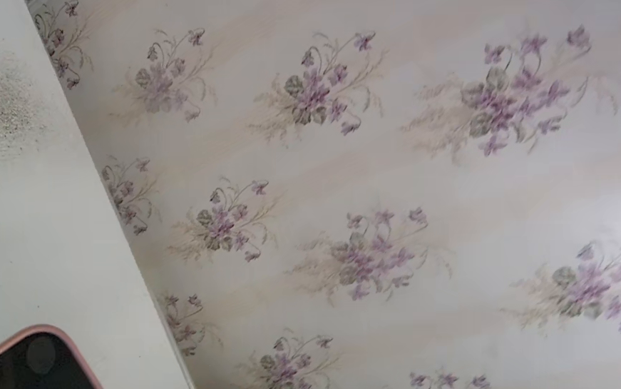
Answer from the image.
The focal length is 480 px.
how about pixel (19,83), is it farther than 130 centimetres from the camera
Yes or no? no
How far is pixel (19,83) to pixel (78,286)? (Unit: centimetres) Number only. 24.1
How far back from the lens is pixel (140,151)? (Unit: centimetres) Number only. 70.5
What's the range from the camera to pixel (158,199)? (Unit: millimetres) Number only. 715
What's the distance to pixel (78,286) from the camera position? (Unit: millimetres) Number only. 500
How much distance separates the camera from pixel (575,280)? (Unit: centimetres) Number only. 67.9
